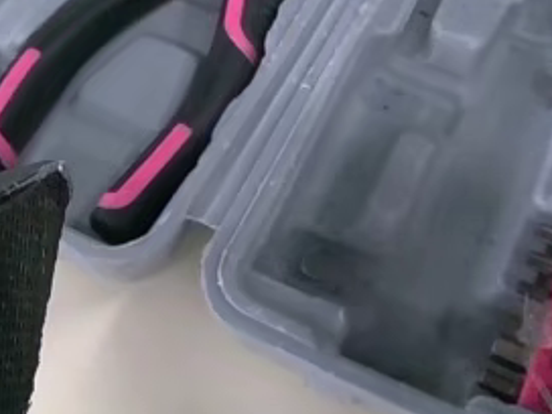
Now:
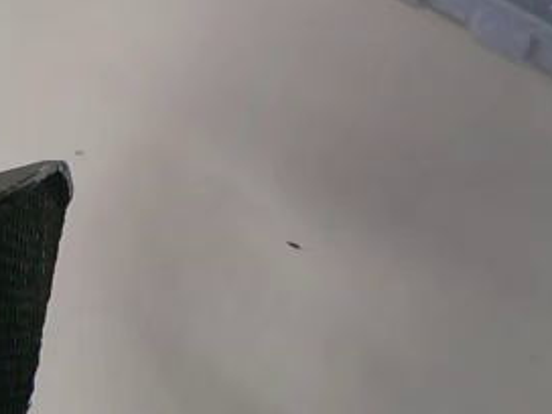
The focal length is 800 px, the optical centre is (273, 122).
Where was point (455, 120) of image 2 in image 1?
out of view
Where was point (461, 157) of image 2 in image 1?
out of view
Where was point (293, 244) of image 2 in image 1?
out of view
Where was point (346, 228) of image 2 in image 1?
out of view
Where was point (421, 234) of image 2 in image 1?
out of view
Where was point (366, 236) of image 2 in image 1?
out of view
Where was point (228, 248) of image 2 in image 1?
out of view
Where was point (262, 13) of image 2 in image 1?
out of view
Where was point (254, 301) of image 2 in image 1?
out of view
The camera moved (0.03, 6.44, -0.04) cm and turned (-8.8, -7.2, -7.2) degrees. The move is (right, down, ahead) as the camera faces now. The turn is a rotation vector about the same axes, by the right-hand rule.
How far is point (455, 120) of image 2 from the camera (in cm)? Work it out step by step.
Match in image 1: out of view, so can't triangulate
Depth ~ 16.7 cm
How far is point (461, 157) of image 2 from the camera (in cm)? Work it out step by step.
Match in image 1: out of view, so can't triangulate
Depth ~ 16.3 cm
